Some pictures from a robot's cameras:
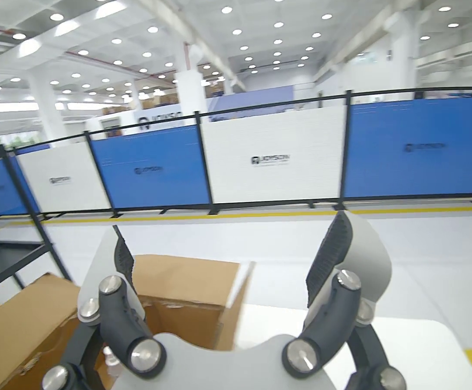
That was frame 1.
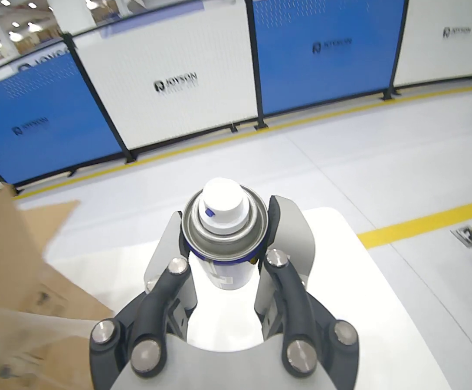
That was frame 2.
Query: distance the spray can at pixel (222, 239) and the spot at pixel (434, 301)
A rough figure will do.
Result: 116 cm.
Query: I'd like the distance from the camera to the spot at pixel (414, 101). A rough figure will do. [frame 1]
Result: 183 cm.
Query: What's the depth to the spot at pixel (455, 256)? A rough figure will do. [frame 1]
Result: 136 cm.
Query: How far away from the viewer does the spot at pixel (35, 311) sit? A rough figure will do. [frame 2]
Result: 20 cm.
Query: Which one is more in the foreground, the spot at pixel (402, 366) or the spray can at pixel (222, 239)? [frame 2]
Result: The spray can at pixel (222, 239).
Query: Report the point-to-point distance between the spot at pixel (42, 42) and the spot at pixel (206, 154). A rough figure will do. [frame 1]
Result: 438 cm.
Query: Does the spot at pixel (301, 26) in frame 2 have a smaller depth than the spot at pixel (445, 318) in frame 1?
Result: No.
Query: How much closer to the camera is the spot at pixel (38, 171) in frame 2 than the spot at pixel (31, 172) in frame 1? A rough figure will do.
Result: 36 cm.
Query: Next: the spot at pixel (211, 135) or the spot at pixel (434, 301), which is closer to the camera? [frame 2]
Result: The spot at pixel (434, 301).
